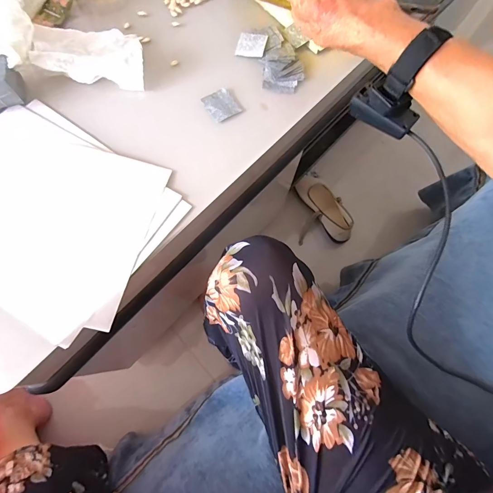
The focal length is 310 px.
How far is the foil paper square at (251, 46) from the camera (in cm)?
42.4
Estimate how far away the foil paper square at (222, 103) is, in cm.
39.1
